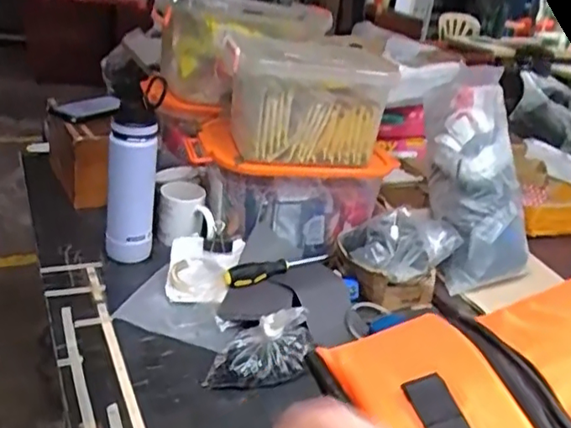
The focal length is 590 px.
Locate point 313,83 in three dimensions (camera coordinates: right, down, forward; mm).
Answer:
(45, -208, 944)

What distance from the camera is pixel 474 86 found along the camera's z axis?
41.64 inches

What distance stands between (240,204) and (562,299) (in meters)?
0.63

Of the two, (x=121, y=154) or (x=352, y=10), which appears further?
(x=352, y=10)

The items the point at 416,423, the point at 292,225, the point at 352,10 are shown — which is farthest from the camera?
the point at 352,10

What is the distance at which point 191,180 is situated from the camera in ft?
3.73

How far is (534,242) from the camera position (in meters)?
1.21

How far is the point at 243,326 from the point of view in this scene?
849 millimetres

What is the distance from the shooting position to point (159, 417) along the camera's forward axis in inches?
27.87

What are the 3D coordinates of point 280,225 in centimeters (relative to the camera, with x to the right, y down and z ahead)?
(-1.0, 2.0, 103.3)

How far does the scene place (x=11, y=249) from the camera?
8.315 feet

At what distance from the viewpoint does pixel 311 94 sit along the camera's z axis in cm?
94.2

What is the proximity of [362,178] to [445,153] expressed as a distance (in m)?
0.16

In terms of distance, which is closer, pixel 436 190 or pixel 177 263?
pixel 177 263

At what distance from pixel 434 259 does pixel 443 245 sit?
3.4cm

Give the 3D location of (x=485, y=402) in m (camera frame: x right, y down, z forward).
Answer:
(0.123, 0.116, 0.365)

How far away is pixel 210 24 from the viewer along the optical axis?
1027 mm

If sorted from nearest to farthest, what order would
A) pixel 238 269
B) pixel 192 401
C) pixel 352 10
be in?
1. pixel 192 401
2. pixel 238 269
3. pixel 352 10

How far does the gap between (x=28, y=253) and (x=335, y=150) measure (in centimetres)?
190.0

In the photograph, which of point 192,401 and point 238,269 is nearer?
point 192,401

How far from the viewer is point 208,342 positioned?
0.83m

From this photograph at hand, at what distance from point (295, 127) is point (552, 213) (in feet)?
2.06

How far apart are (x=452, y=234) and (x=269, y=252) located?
1.039ft
